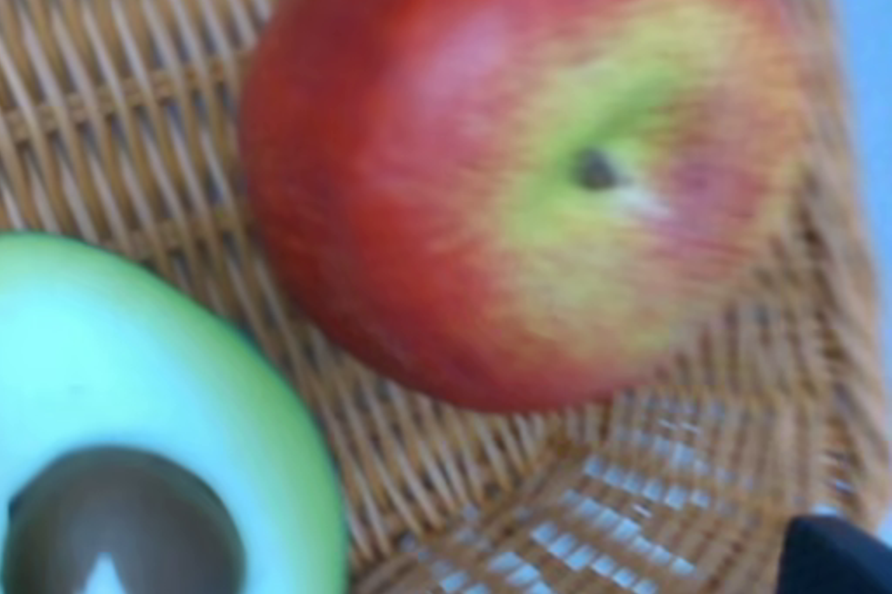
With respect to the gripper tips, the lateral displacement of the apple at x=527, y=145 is 1.9 cm to the right.
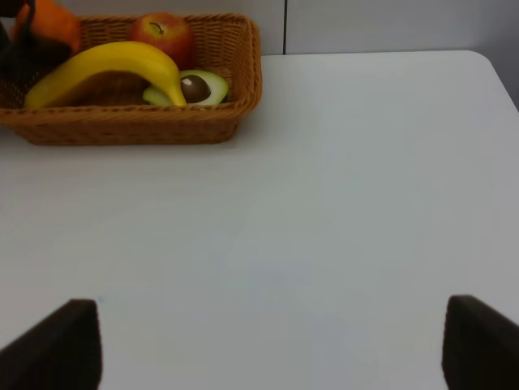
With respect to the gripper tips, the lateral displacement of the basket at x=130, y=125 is 12.6 cm to the left.
